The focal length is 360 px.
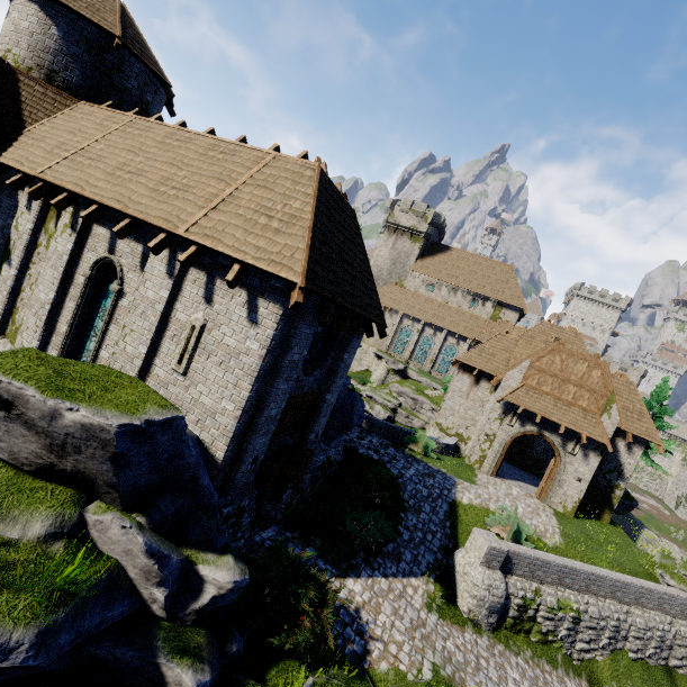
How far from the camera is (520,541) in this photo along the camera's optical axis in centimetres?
1550

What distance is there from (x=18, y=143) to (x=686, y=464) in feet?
339

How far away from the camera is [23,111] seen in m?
12.2

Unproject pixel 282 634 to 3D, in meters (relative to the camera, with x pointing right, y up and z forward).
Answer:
(-1.23, -5.92, 7.39)

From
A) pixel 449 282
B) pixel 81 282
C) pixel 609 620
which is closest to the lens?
pixel 81 282

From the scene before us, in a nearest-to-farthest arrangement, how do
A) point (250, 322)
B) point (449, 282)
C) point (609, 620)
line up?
point (250, 322)
point (609, 620)
point (449, 282)

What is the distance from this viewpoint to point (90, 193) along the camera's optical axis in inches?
379

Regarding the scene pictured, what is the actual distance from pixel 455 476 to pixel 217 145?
61.3 ft

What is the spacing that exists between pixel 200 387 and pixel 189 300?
7.01ft

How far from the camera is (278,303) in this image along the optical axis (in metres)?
7.93

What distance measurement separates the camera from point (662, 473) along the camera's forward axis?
74.4m

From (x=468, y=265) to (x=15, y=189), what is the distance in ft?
153

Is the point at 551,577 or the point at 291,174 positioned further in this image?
the point at 551,577

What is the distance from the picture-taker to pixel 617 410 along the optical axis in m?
20.5

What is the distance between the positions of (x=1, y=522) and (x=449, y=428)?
25077 mm

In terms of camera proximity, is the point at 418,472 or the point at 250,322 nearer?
the point at 250,322

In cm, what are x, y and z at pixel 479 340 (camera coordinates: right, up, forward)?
(1507, 43, 3966)

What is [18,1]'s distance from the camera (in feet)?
41.9

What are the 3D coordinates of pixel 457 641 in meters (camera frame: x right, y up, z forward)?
(3.65, -9.52, 11.58)

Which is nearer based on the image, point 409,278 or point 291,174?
point 291,174

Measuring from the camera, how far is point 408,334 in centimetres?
4607

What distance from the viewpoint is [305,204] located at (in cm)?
863

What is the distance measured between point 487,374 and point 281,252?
71.9 feet
